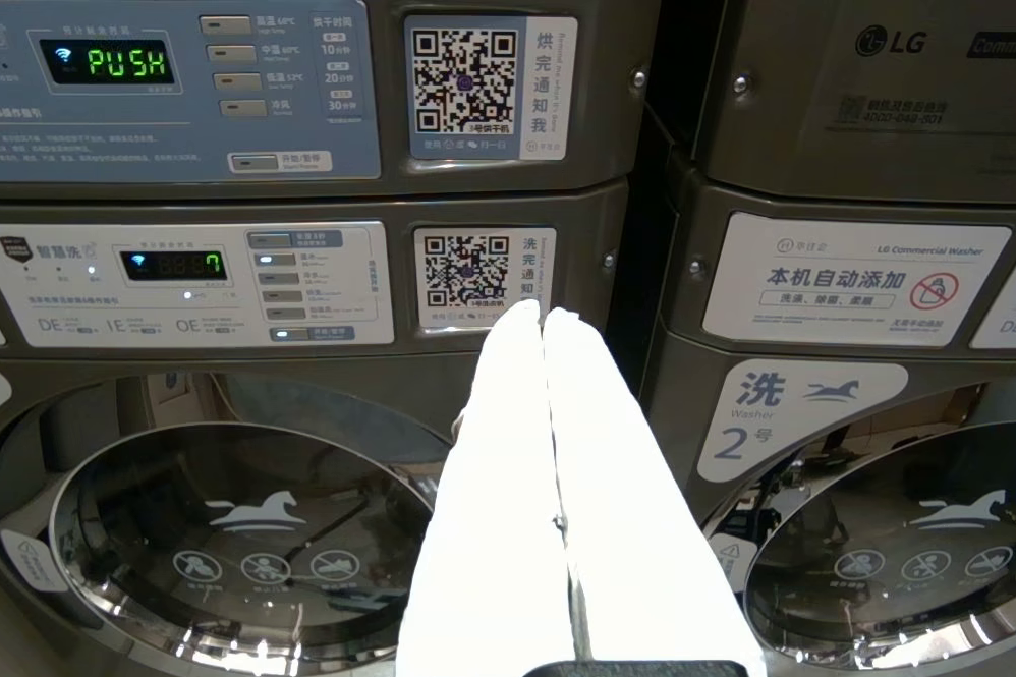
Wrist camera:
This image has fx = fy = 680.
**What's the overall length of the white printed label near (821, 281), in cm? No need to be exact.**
19cm, roughly.

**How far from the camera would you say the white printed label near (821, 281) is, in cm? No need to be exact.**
Depth: 49cm.

